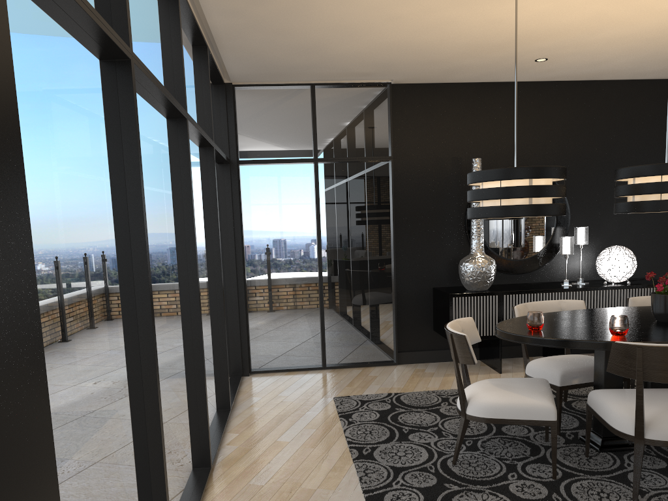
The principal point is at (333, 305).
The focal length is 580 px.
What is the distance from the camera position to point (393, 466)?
10.9ft

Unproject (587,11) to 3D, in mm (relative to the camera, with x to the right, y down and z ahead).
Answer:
(1658, -1925, 3767)

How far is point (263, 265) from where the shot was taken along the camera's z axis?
5.58m

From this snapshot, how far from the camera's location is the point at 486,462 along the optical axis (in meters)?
3.34

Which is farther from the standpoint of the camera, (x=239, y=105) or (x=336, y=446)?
(x=239, y=105)

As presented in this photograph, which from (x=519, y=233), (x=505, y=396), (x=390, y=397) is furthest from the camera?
(x=519, y=233)

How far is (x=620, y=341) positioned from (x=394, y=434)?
154 centimetres

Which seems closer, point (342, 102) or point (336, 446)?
point (336, 446)

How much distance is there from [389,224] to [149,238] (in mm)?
3548

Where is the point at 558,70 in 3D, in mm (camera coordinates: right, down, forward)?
(2047, -2139, 5245)

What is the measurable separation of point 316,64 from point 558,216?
282 centimetres

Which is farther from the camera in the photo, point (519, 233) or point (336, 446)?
point (519, 233)

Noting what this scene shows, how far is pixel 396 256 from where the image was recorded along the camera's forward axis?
5699 mm

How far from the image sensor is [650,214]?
5.88 metres

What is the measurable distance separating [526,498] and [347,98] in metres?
3.98

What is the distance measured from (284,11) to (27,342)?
10.4ft

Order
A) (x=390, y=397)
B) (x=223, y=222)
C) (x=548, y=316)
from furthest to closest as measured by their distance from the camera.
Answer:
(x=223, y=222) > (x=390, y=397) > (x=548, y=316)

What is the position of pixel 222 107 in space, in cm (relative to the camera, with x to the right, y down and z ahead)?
(-101, -179, 522)

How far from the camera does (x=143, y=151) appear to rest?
2.37 m

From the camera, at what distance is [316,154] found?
17.8 ft

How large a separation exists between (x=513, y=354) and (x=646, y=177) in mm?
2939

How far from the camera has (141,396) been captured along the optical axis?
2.17m

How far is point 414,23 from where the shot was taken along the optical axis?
3.86m
